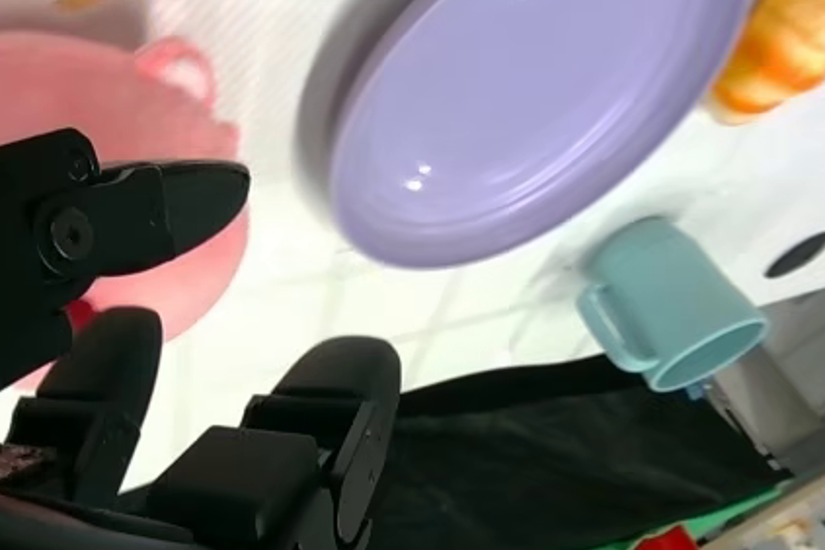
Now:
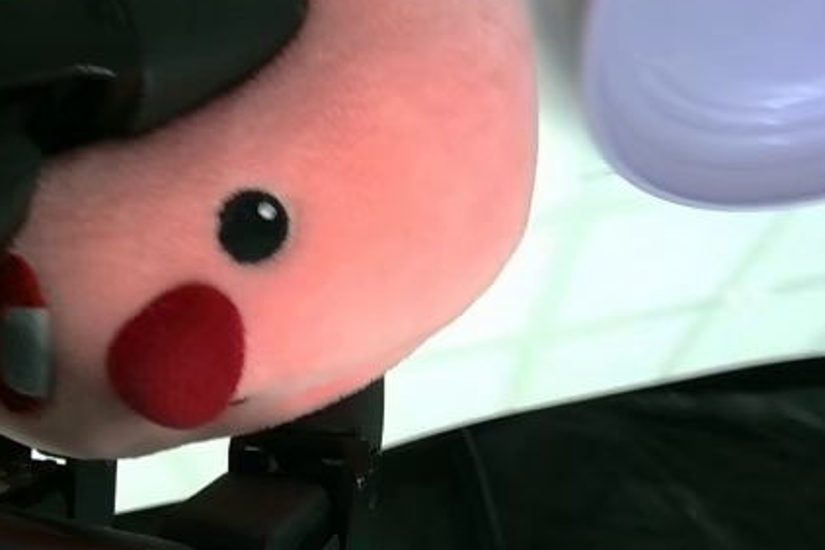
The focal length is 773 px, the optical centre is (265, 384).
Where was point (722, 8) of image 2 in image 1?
[400, 161]
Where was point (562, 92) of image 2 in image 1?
[322, 203]
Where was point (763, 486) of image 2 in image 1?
[493, 482]
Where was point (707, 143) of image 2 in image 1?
[403, 232]
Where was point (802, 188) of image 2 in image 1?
[458, 256]
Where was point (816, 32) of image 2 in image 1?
[450, 173]
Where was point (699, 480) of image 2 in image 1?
[447, 482]
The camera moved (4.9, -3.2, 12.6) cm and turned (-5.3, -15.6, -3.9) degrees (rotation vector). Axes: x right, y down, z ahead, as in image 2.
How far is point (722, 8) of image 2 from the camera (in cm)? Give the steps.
In image 1: (400, 161)
Lens distortion: too large to triangulate
Estimated depth ~ 19.6 cm
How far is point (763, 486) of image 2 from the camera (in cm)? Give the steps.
In image 1: (493, 482)
Lens distortion: too large to triangulate
Estimated depth ~ 73.4 cm
